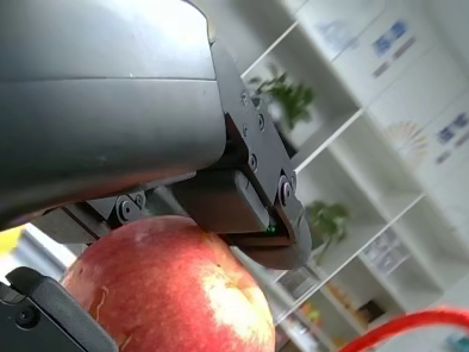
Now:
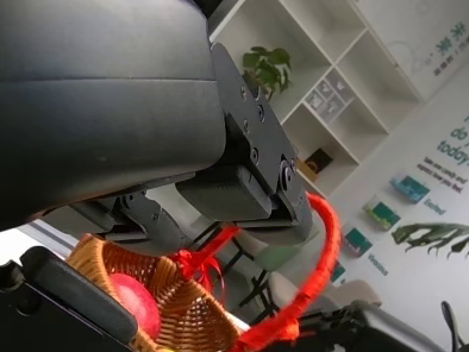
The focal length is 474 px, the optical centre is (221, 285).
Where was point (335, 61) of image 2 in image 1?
[391, 220]
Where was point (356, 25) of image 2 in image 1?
[414, 190]
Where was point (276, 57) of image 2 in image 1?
[335, 212]
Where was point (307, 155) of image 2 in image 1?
[360, 304]
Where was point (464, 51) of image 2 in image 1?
out of view
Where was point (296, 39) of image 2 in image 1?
[356, 198]
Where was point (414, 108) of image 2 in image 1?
out of view
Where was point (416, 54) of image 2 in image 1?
out of view
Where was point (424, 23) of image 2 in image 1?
out of view
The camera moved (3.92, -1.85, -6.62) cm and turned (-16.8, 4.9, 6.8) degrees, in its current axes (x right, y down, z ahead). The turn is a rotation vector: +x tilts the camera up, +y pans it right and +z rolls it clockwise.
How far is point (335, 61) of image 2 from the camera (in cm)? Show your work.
In image 1: (391, 220)
Lens distortion: small
Corrected for the turn = (391, 220) rotated by (16.8, -4.9, -6.8) degrees = (342, 53)
Parallax in y = 53 - 61 = -8 px, too small to triangulate
Estimated depth: about 336.7 cm
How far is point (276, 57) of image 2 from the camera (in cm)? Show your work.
In image 1: (335, 212)
Lens distortion: small
Corrected for the turn = (335, 212) rotated by (16.8, -4.9, -6.8) degrees = (283, 49)
Parallax in y = 49 - 57 = -8 px, too small to triangulate
Estimated depth: about 347.9 cm
